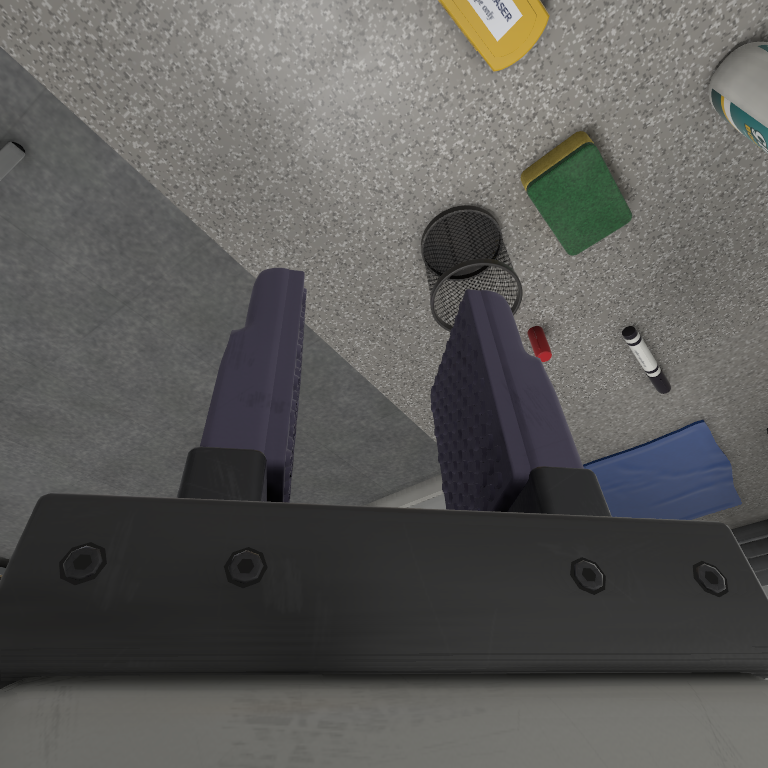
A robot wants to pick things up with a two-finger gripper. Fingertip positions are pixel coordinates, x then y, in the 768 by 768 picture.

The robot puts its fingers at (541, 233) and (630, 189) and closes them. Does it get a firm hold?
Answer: Yes

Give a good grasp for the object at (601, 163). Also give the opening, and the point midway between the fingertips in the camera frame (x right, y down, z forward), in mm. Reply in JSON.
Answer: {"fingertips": [[531, 220], [618, 161]], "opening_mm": 87, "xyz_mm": [178, -180, 482]}

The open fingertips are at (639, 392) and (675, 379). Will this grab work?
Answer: No

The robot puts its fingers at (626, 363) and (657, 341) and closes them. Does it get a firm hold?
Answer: Yes

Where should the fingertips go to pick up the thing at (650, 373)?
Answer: [[630, 365], [661, 350]]

